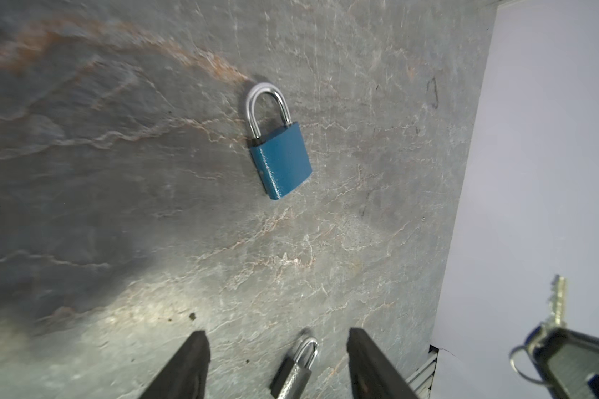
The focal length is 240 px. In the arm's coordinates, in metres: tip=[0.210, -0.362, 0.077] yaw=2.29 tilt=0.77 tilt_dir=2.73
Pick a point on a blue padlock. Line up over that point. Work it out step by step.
Blue padlock: at (280, 155)
Going straight down, the gripper lands at: (200, 287)
Error right in the picture ≈ 0.048 m
Error up in the picture ≈ 0.072 m
Picture right, in the arm's axes = (cos(yaw), sin(yaw)) = (cos(2.29), sin(2.29)) = (-0.659, 0.752)
Picture up, in the arm's axes = (-sin(yaw), cos(yaw)) = (-0.752, -0.659)
Move = error right × picture right + error up × picture up = 0.048 × (-0.659, 0.752) + 0.072 × (-0.752, -0.659) = (-0.086, -0.011) m
Target = tip + move = (0.210, -0.362) + (-0.086, -0.011) = (0.124, -0.373) m
Distance to move = √((-0.086)² + (-0.011)²) = 0.087 m
Already lined up (within 0.02 m)? 0.087 ≥ 0.02, so no
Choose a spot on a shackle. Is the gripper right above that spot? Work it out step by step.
Shackle: at (263, 87)
Going straight down, the gripper lands at: (200, 287)
Error right in the picture ≈ 0.038 m
Error up in the picture ≈ 0.107 m
Picture right, in the arm's axes = (cos(yaw), sin(yaw)) = (cos(2.29), sin(2.29)) = (-0.659, 0.752)
Picture up, in the arm's axes = (-sin(yaw), cos(yaw)) = (-0.752, -0.659)
Move = error right × picture right + error up × picture up = 0.038 × (-0.659, 0.752) + 0.107 × (-0.752, -0.659) = (-0.106, -0.042) m
Target = tip + move = (0.210, -0.362) + (-0.106, -0.042) = (0.104, -0.404) m
Distance to move = √((-0.106)² + (-0.042)²) = 0.114 m
Lined up (within 0.02 m)? 0.114 ≥ 0.02, so no
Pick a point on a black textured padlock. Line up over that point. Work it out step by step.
Black textured padlock: at (292, 378)
Going straight down, the gripper lands at: (200, 287)
Error right in the picture ≈ 0.066 m
Error up in the picture ≈ -0.090 m
Picture right, in the arm's axes = (cos(yaw), sin(yaw)) = (cos(2.29), sin(2.29)) = (-0.659, 0.752)
Picture up, in the arm's axes = (-sin(yaw), cos(yaw)) = (-0.752, -0.659)
Move = error right × picture right + error up × picture up = 0.066 × (-0.659, 0.752) + (-0.090) × (-0.752, -0.659) = (0.024, 0.109) m
Target = tip + move = (0.210, -0.362) + (0.024, 0.109) = (0.234, -0.253) m
Distance to move = √(0.024² + 0.109²) = 0.112 m
Already lined up (within 0.02 m)? 0.112 ≥ 0.02, so no
